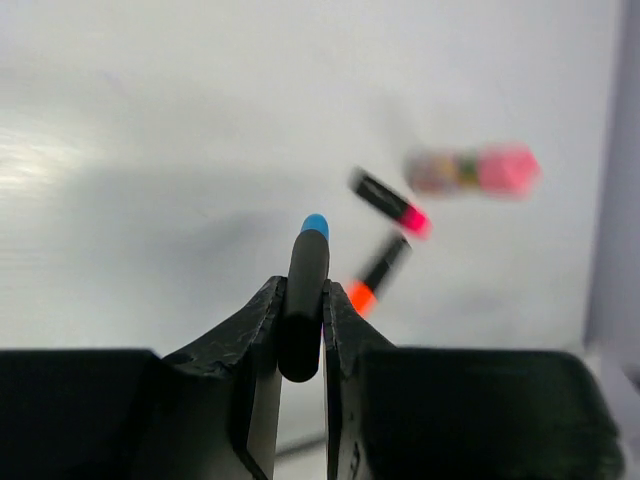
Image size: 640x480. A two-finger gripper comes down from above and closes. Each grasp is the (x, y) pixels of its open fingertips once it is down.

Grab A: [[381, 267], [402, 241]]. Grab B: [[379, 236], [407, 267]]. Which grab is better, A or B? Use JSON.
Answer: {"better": "B", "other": "too_narrow"}

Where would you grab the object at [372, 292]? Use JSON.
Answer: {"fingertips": [[369, 252], [397, 281]]}

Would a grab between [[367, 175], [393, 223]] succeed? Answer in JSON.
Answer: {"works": false, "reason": "too_narrow"}

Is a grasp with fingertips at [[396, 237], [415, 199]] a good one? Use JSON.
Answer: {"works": false, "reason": "blocked"}

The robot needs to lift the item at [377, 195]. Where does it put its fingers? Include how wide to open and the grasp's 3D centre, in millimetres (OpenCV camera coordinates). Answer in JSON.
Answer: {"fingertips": [[376, 229], [384, 171]], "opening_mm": 62, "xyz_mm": [64, -46, 417]}

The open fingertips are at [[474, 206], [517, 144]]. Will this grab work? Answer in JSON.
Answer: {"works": true}

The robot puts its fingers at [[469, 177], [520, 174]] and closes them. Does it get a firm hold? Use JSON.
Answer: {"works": true}

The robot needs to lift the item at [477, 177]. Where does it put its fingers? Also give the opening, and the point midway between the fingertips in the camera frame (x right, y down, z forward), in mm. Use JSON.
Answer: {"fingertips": [[476, 140], [510, 200]], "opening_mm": 76, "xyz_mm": [159, -65, 358]}

